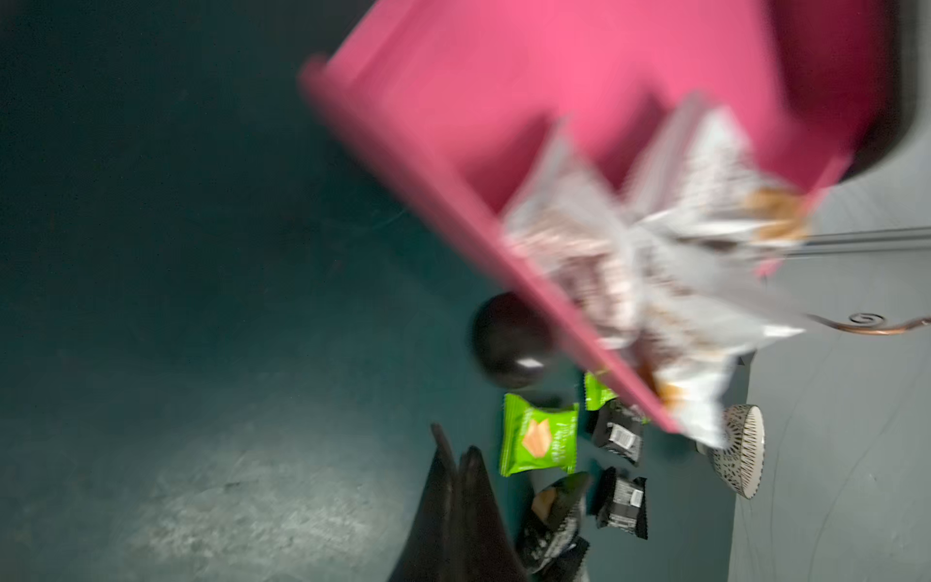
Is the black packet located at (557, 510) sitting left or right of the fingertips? right
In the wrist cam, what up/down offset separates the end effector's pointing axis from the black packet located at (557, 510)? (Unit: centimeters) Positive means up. -16.0
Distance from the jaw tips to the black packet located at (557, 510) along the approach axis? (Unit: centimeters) 8.1
